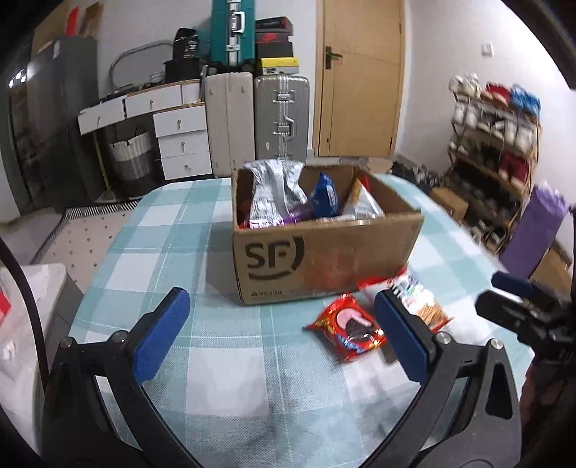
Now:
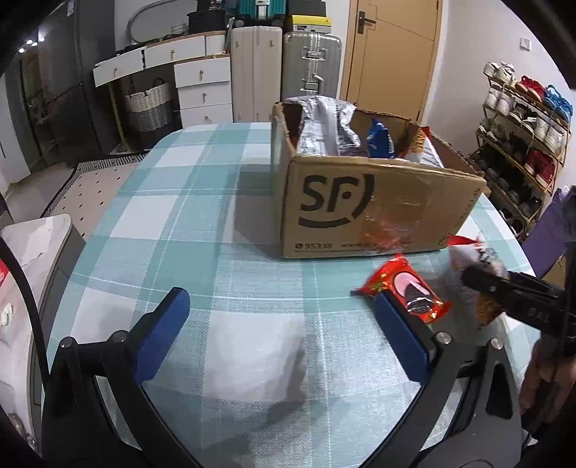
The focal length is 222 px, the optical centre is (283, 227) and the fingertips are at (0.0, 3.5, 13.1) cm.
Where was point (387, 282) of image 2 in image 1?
[331, 318]
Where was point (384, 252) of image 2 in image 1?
[332, 292]
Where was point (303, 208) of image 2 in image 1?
[250, 267]
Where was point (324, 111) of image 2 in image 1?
[272, 175]
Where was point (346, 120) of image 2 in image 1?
[295, 179]
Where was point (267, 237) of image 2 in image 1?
[233, 287]
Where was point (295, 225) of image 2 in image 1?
[247, 279]
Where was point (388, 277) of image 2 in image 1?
[333, 314]
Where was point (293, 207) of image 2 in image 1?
[242, 266]
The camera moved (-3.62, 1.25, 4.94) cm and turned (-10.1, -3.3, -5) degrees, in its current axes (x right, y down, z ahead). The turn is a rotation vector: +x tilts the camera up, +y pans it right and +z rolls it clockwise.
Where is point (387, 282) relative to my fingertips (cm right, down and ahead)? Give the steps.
In image 1: (331, 318)
Lens distortion: too large to triangulate
Depth by eye ≈ 18.1 cm
Right of the camera ≈ 9.5 cm
Down from the camera ≈ 5.0 cm
Offset = (right, down, depth) - fingertips = (9.5, 5.0, 18.1) - (0.0, 3.5, 13.1) = (9.5, 1.5, 5.0) cm
Would closing now pinch that exact spot? no
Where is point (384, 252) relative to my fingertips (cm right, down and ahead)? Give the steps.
In image 1: (332, 292)
Lens distortion: too large to triangulate
Depth by eye ≈ 21.5 cm
Right of the camera ≈ 10.6 cm
Down from the camera ≈ 2.7 cm
Offset = (right, down, depth) - fingertips = (10.6, 2.7, 21.5) - (0.0, 3.5, 13.1) = (10.6, -0.8, 8.4) cm
Would closing now pinch that exact spot? no
